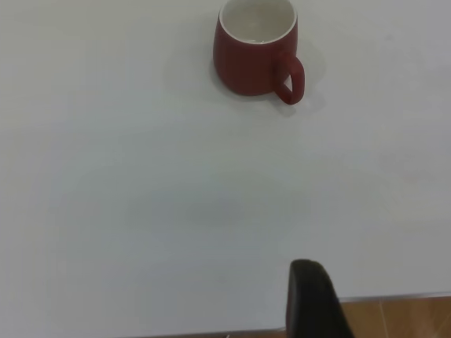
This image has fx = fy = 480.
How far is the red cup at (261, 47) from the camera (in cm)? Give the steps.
Real span ≈ 8.8 cm
Edge pixels: (214, 47), (296, 47)
Apparent span = 296 - 214 = 82 px
Depth = focal length × real span / apparent span = 480 × 8.8 / 82 = 51.5 cm
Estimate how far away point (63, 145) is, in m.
0.523
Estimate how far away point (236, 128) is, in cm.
52.6
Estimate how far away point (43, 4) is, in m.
0.609
